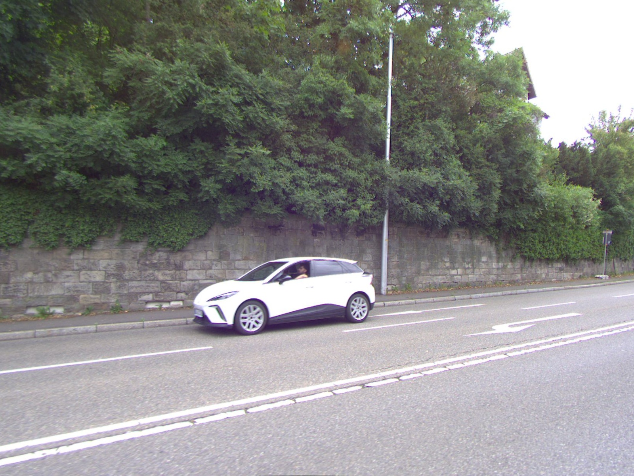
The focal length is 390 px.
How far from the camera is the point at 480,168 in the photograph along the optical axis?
16.4 metres

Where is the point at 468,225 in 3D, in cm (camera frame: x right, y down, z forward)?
(679, -56, 1768)

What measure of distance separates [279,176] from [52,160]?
5.37 m

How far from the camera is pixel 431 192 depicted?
47.5 ft

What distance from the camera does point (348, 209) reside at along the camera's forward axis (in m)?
12.7

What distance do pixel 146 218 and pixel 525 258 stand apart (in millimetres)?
18509

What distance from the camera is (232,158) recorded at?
33.1ft

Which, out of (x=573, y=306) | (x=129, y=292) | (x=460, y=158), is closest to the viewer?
(x=129, y=292)

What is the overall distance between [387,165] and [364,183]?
1108mm

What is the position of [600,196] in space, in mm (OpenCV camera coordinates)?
(18528, -2585, 26118)

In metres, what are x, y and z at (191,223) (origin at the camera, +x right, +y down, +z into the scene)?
(-3.51, -0.38, 10.78)

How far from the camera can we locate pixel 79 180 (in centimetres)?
904

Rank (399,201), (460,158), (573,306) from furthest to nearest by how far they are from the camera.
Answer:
1. (460,158)
2. (399,201)
3. (573,306)

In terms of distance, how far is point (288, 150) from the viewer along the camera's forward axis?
1165 cm

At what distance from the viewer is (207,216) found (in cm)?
1105

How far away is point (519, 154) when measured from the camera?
56.5 ft

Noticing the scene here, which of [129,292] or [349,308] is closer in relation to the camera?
[349,308]

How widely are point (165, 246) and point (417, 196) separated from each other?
9.04 metres

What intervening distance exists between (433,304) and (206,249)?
21.9 feet

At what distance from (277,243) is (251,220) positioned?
1.10 metres

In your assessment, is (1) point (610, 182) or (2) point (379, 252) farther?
(1) point (610, 182)

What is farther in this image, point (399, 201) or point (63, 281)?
point (399, 201)

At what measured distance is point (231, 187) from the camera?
11080 millimetres
